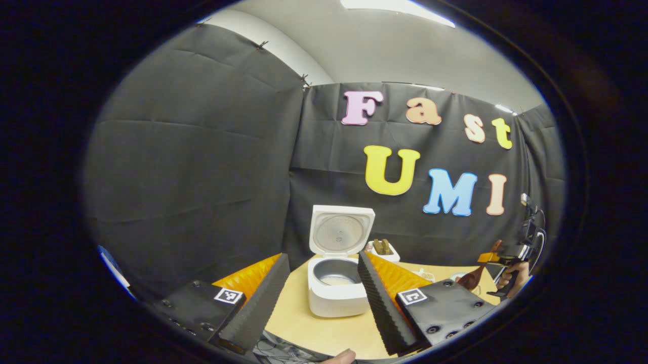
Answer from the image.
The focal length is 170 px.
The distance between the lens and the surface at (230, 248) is 767 millimetres.
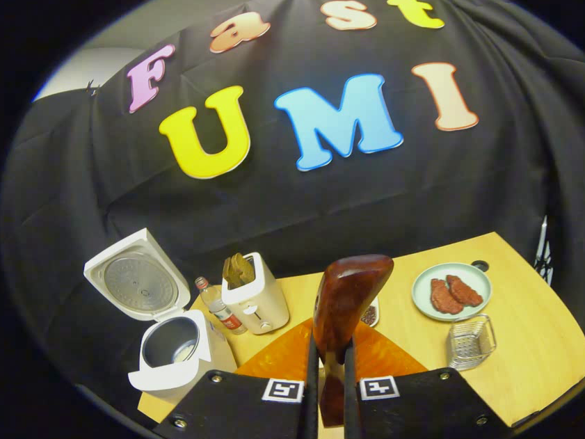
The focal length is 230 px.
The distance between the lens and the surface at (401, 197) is 647 millimetres.
